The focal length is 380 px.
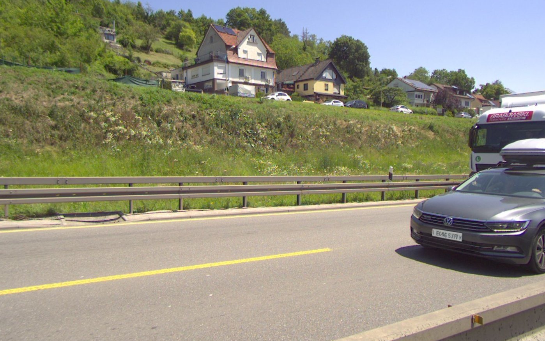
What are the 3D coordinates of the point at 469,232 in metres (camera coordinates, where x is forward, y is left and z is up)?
(6.62, -3.20, -0.97)

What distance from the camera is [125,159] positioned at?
704 inches

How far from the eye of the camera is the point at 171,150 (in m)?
19.8

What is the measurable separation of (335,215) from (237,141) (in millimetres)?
15591

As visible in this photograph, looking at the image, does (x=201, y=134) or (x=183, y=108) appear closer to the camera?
(x=201, y=134)

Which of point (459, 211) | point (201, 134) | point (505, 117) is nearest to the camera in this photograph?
point (459, 211)

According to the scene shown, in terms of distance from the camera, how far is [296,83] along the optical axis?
244ft

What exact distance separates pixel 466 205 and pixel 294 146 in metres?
22.8

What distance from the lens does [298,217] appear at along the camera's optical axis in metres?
9.55

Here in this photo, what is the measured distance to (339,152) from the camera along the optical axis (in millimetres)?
28736

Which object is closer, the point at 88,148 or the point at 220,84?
the point at 88,148

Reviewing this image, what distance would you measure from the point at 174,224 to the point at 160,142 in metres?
13.8

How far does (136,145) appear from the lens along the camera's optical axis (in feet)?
66.1

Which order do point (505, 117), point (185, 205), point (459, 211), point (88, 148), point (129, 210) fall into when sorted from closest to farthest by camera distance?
1. point (459, 211)
2. point (129, 210)
3. point (185, 205)
4. point (505, 117)
5. point (88, 148)

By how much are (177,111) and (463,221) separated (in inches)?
840

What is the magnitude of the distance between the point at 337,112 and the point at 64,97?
28.4 m

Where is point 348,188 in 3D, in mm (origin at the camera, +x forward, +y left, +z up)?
(13239, -2547, -579)

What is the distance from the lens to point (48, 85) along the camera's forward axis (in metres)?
21.1

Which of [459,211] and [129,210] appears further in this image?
[129,210]

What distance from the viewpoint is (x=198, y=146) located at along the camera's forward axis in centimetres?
2125

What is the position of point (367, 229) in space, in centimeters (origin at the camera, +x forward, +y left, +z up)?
(818, -195, -117)

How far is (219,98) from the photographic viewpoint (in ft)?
98.8

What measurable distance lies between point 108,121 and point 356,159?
18128 mm
